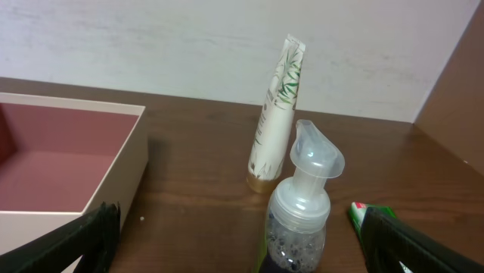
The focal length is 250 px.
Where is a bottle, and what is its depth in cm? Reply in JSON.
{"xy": [298, 209], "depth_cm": 16.6}
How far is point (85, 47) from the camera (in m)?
0.535
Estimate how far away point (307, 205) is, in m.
0.165
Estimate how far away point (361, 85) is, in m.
0.613
